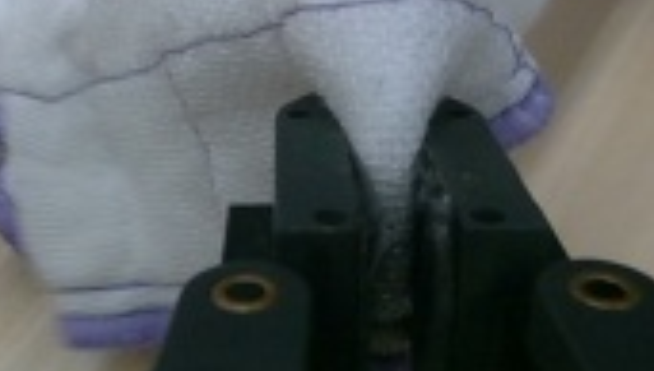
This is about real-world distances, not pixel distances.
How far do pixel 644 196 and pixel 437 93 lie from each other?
9.1 centimetres

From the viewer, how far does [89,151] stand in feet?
0.44

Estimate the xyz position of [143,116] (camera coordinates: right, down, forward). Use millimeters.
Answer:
(-28, -11, 125)

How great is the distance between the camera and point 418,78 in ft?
0.31

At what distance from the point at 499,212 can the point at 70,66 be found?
7.7cm

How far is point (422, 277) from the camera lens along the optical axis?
9.0 centimetres

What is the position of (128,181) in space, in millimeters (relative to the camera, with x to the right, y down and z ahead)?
(-32, -1, 134)

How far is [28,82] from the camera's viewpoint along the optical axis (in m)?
0.13

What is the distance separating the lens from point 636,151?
0.583ft

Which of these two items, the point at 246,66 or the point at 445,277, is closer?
the point at 445,277

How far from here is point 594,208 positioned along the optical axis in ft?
0.56

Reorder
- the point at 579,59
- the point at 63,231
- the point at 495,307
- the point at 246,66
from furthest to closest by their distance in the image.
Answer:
1. the point at 579,59
2. the point at 63,231
3. the point at 246,66
4. the point at 495,307

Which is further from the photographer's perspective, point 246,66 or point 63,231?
point 63,231

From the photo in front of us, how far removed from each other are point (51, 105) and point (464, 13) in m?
0.07

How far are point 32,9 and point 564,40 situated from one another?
120mm

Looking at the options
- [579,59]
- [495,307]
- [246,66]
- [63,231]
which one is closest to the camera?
[495,307]

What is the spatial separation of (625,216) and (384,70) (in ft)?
0.31

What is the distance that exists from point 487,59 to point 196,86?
4.0cm

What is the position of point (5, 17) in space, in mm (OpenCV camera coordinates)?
(-56, -29, 141)

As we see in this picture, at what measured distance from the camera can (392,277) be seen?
9.5 centimetres

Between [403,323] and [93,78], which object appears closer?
[403,323]

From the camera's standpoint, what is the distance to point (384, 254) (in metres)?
0.09

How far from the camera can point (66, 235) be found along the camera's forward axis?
139 millimetres
